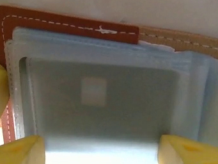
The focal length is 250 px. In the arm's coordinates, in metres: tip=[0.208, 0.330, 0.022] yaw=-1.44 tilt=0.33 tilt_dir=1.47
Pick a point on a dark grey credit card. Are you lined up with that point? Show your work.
Dark grey credit card: pixel (101, 100)
Spot straight below the gripper: (107, 136)
Error right in the picture ≈ -0.003 m
Error up in the picture ≈ 0.016 m
Picture right, in the arm's axes = (cos(yaw), sin(yaw)) = (cos(-1.44), sin(-1.44)) = (0.130, -0.991)
Picture up, in the arm's axes = (-sin(yaw), cos(yaw)) = (0.991, 0.130)
Move = error right · picture right + error up · picture up = -0.003 · (0.130, -0.991) + 0.016 · (0.991, 0.130) = (0.015, 0.005) m
Goal = tip + move = (0.208, 0.330) + (0.015, 0.005) = (0.223, 0.335) m
Length of the move = √(0.015² + 0.005²) = 0.016 m
Lined up (within 0.02 m)? 0.016 < 0.02, so yes
